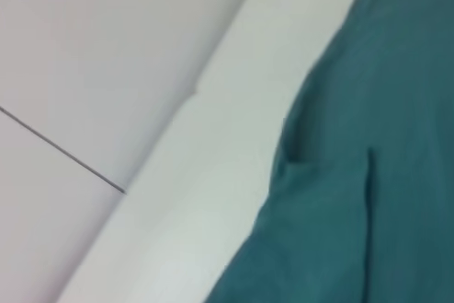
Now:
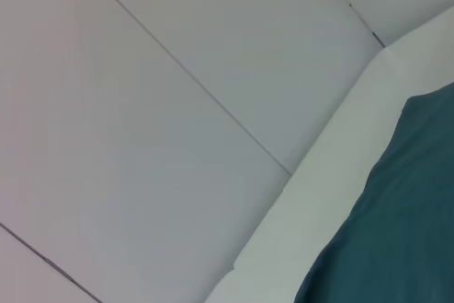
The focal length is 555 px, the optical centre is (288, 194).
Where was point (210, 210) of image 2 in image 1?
[162, 20]
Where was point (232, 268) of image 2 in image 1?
[193, 92]
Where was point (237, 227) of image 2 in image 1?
[197, 43]
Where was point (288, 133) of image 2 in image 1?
out of view
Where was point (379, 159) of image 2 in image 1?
out of view
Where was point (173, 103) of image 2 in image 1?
out of view
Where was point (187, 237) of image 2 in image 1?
[137, 54]
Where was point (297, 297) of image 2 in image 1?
[284, 128]
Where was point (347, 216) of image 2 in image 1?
[343, 24]
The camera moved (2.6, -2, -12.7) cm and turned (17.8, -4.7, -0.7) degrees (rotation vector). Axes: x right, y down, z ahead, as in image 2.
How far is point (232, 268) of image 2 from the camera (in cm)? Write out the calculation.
Same point in image 1: (193, 92)
Lens distortion: small
With the camera's turn undone = (193, 92) rotated by (-17.8, 4.7, 0.7) degrees = (240, 265)
Shift in x = 240 - 232 = 8 px, too small to triangulate
Estimated depth ≈ 92.9 cm
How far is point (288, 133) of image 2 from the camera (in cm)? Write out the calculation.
Same point in image 1: out of view, so can't triangulate
Estimated depth ≈ 104.3 cm
